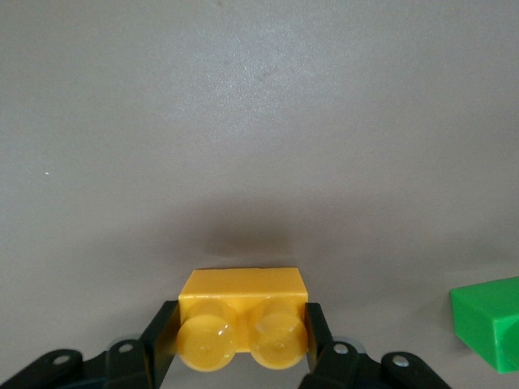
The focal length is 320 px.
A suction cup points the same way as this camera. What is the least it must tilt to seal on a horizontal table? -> 7°
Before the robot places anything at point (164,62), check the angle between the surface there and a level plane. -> 0°
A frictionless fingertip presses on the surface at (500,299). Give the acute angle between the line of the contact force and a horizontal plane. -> 2°
